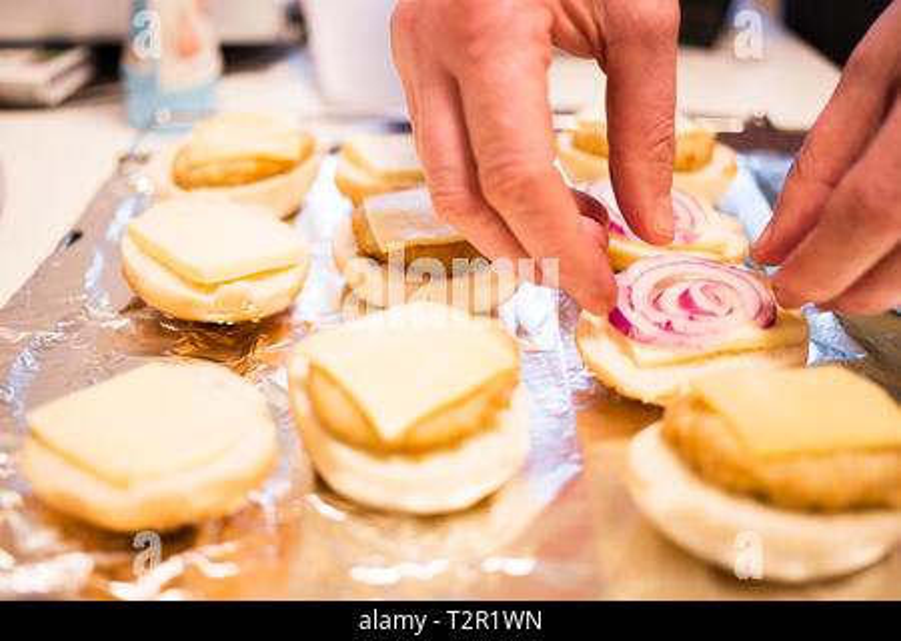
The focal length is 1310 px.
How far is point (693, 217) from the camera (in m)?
0.72
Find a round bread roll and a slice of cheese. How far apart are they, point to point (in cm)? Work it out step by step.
Round bread roll: at (171, 487), depth ~ 50.1 cm
Slice of cheese: at (151, 421), depth ~ 52.3 cm
Difference across the image ~ 2.7 cm
Depth difference = 52.3 - 50.1 = 2.2 cm
Straight-line distance = sqrt(difference across the image**2 + depth difference**2) = sqrt(2.7**2 + 2.2**2) = 3.5 cm
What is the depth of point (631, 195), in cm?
60.1
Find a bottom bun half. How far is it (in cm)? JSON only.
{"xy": [419, 469], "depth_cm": 52.0}
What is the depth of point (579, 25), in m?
0.60
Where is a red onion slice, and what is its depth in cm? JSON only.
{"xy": [689, 301], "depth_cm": 61.6}
